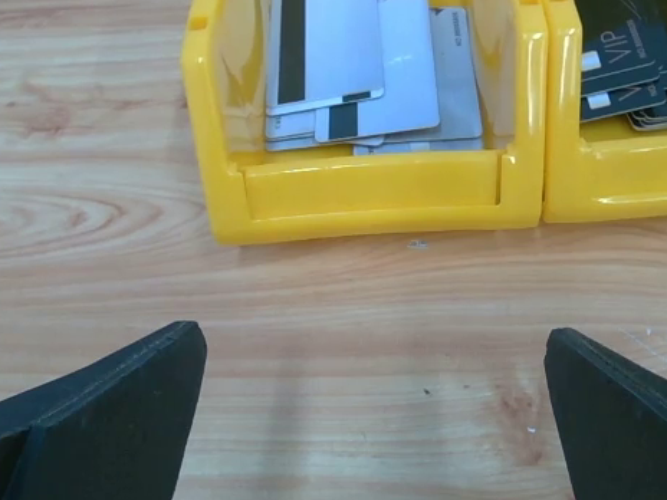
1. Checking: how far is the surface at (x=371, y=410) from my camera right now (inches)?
8.6 inches.
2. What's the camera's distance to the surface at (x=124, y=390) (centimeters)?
11.2 centimeters.
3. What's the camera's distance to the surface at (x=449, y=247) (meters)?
0.249 meters.
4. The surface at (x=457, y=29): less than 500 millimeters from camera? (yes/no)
Yes.
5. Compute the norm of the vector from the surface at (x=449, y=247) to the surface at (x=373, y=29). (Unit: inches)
4.5 inches.
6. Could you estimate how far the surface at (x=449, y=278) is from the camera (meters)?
0.241 meters.
